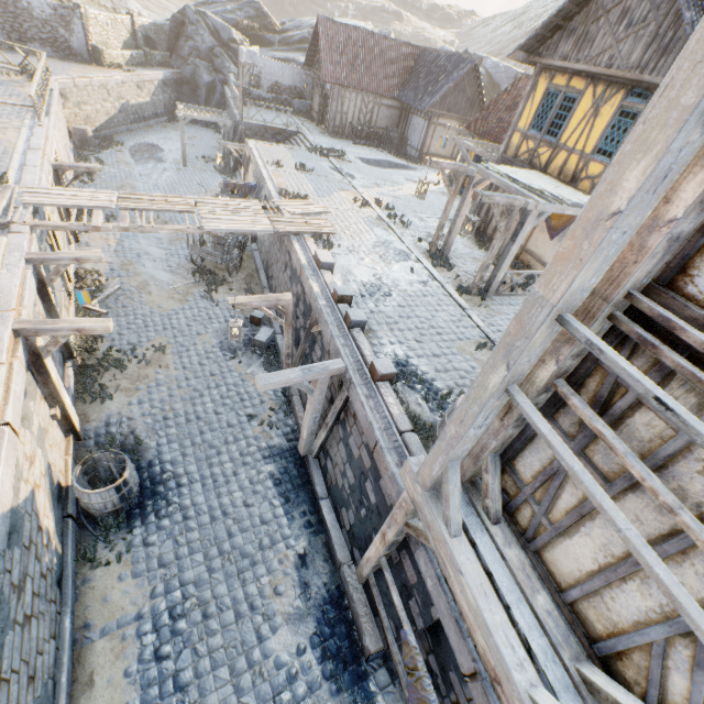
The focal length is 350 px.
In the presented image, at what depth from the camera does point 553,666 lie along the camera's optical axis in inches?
133

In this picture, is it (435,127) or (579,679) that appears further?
(435,127)

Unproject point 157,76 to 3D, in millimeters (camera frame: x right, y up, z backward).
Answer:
(-15728, 22322, -28516)

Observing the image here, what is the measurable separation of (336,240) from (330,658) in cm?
1081

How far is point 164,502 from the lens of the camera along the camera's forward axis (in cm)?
773

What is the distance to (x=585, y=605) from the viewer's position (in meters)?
3.55

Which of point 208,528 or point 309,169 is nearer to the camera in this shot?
point 208,528

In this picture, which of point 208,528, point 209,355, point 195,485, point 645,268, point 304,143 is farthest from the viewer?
point 304,143

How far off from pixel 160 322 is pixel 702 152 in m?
13.0

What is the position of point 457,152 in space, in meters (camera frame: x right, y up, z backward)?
(7.35, 13.98, -24.64)

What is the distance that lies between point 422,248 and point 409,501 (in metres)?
10.4

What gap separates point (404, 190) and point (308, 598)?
58.7 ft

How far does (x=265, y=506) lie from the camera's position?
8039 millimetres

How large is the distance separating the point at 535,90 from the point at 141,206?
1380 centimetres

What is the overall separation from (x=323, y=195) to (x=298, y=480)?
1183 centimetres

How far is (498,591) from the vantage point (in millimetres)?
3803

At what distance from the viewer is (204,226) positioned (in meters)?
10.2

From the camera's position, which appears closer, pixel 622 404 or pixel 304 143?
pixel 622 404

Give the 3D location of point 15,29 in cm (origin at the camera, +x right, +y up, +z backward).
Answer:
(-2244, 2155, -2350)

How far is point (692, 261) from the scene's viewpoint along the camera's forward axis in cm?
261

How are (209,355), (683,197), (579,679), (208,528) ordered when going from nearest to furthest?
(683,197) → (579,679) → (208,528) → (209,355)

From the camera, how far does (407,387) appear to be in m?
7.29

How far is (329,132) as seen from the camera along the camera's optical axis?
81.9 feet
